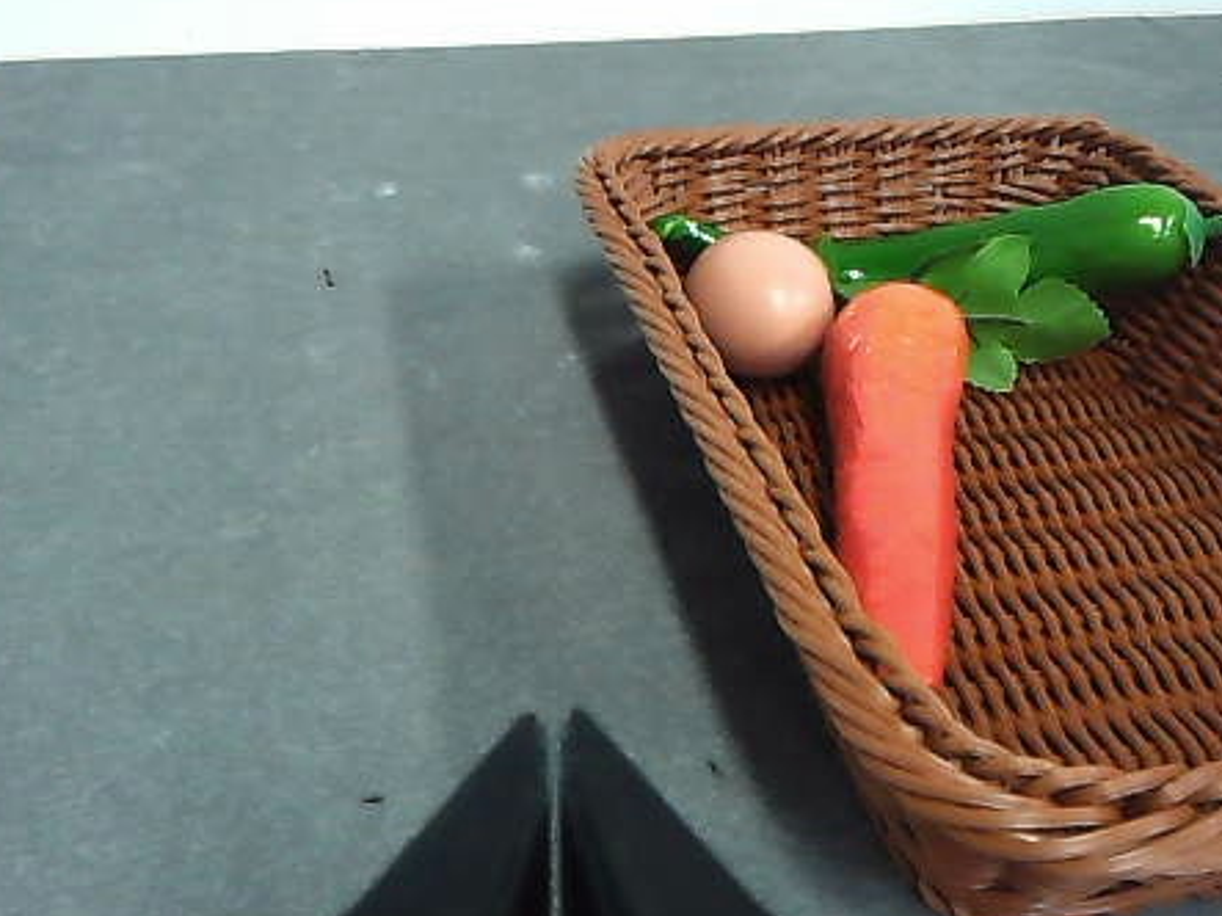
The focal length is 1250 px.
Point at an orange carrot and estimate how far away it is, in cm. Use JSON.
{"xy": [895, 346], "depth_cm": 33.0}
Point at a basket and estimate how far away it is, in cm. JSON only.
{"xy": [1176, 707], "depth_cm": 27.4}
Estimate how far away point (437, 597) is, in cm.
31.7
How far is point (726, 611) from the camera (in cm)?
31.6
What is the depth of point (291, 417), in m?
0.385
